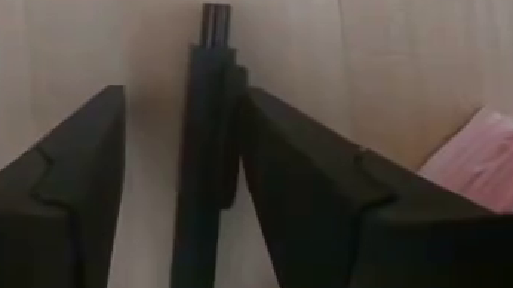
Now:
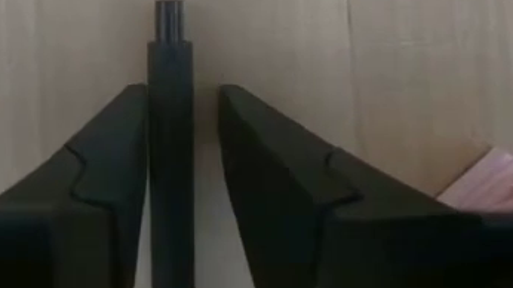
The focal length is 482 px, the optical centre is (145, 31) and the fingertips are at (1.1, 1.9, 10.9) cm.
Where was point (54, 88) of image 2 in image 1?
[46, 72]
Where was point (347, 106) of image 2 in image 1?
[335, 77]
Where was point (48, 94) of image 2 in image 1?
[40, 79]
